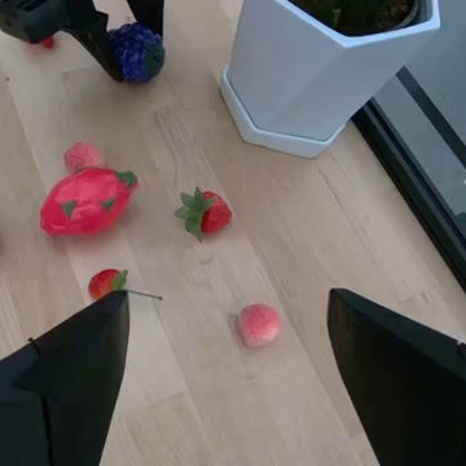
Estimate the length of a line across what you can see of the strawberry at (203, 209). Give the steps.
True size ≈ 3.5 cm
Edge pixels: (185, 223), (220, 197)
Size in pixels = √((220 − 185)² + (223 − 197)²) = 44 px
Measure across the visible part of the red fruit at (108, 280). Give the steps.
True size ≈ 3.0 cm
Edge pixels: (88, 290), (126, 273)
Size in pixels = √((126 − 88)² + (290 − 273)²) = 42 px
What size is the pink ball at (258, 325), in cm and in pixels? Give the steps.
True size ≈ 3.1 cm
Edge pixels: (238, 325), (281, 325)
Size in pixels = 281 − 238 = 43 px
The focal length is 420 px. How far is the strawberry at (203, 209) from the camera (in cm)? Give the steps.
Depth = focal length × true size / size in pixels = 420 × 3.5 / 44 = 33.4 cm
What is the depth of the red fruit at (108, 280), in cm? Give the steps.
Depth = focal length × true size / size in pixels = 420 × 3.0 / 42 = 30.0 cm
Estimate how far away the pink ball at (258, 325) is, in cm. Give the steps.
Depth = focal length × true size / size in pixels = 420 × 3.1 / 43 = 30.3 cm
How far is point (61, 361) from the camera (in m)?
0.067
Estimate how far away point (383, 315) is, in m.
0.086
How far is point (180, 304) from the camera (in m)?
0.319
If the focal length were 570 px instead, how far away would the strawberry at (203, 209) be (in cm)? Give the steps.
Depth = focal length × true size / size in pixels = 570 × 3.5 / 44 = 45.3 cm
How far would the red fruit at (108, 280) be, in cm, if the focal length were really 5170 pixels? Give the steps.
Depth = focal length × true size / size in pixels = 5170 × 3.0 / 42 = 369.3 cm
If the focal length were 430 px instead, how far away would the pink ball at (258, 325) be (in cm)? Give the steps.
Depth = focal length × true size / size in pixels = 430 × 3.1 / 43 = 31.0 cm
